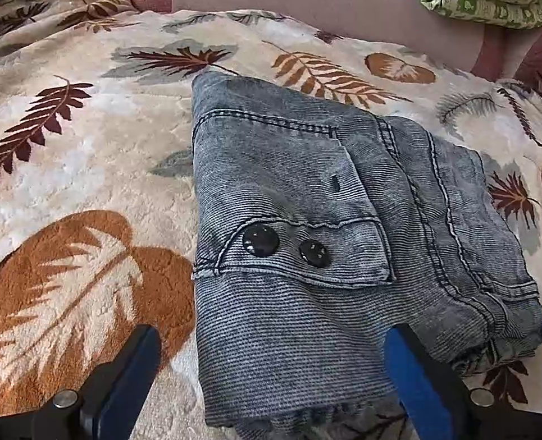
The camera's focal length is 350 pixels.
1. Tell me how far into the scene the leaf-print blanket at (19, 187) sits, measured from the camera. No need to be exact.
approx. 19 centimetres
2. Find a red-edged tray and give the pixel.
I can't answer that: there isn't a red-edged tray in the photo.
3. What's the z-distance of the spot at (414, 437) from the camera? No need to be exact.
approx. 14 centimetres
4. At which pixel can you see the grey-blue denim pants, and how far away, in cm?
(327, 234), 15 centimetres
